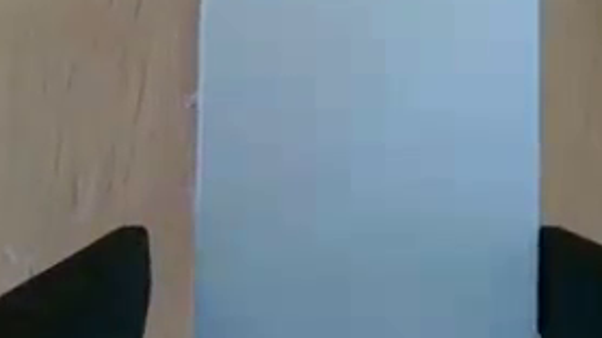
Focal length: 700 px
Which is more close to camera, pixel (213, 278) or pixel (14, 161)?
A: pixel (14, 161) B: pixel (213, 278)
B
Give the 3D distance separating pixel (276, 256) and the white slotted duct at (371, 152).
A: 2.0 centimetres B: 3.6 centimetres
A
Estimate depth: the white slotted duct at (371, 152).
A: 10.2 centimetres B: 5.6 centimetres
A
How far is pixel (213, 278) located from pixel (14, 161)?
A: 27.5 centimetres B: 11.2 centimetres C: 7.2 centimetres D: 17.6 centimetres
C
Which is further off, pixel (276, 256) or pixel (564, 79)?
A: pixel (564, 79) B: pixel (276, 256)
A
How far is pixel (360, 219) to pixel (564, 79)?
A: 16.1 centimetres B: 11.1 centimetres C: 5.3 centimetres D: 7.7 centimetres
D
